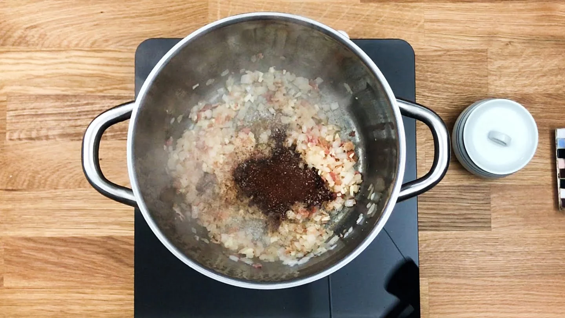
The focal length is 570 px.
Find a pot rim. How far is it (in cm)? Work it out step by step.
Position in the image: (364, 59)
Edges: (269, 288), (271, 11)
Span in pixels = √((271 − 269)² + (288 − 11)²) = 277 px
Real span ≈ 23.6 cm
Depth = focal length × real span / span in pixels = 570 × 23.6 / 277 = 48.6 cm
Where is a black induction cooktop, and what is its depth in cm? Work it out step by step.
Position in the image: (321, 296)
Edges: (134, 306), (416, 199)
Span in pixels = √((416 − 134)² + (306 − 199)²) = 302 px
Real span ≈ 30.5 cm
Depth = focal length × real span / span in pixels = 570 × 30.5 / 302 = 57.6 cm
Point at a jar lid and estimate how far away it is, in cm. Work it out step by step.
Position in the image: (500, 136)
Edges: (481, 102), (519, 169)
Span in pixels = √((519 − 481)² + (169 − 102)²) = 77 px
Real span ≈ 7.9 cm
Depth = focal length × real span / span in pixels = 570 × 7.9 / 77 = 58.5 cm
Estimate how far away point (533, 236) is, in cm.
62.0
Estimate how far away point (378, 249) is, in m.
0.582
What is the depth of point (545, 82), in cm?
62.8
